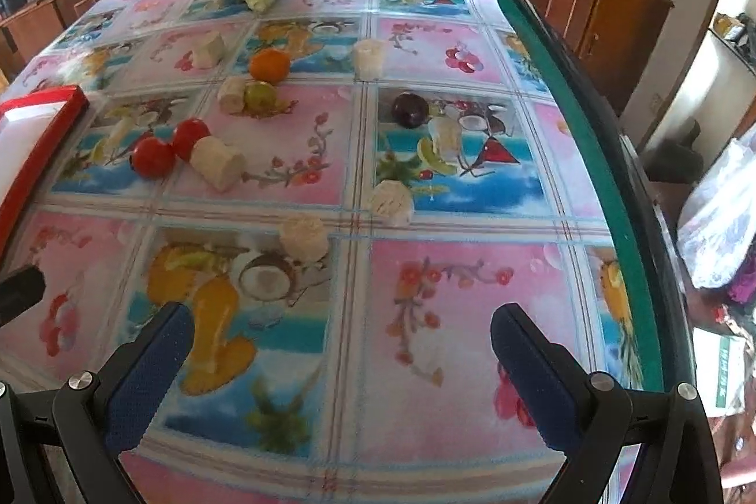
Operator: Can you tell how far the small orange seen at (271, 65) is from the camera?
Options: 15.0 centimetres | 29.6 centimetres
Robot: 29.6 centimetres
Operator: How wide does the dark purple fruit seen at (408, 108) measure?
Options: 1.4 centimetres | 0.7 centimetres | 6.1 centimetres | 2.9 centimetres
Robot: 2.9 centimetres
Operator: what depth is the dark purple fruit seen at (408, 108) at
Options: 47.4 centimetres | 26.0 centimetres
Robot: 26.0 centimetres
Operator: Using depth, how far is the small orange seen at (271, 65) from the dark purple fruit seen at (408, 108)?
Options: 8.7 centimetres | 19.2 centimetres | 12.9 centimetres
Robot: 12.9 centimetres
